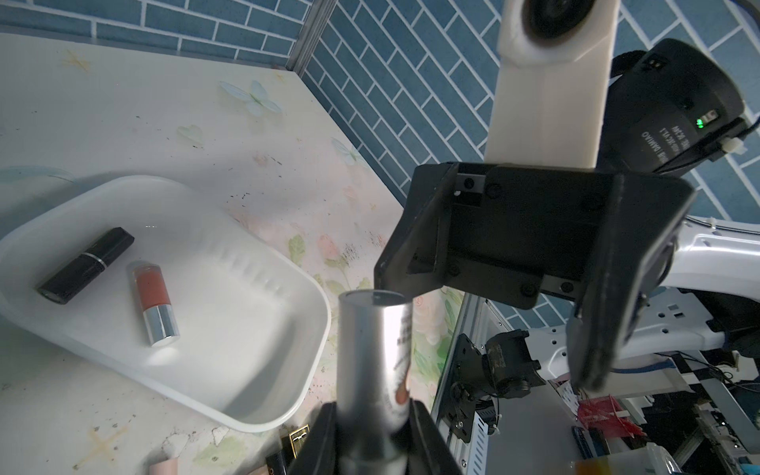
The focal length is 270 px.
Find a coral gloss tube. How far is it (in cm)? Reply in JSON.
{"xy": [149, 279], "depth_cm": 25.4}
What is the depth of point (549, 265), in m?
0.126
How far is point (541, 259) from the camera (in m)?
0.127
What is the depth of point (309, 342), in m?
0.329
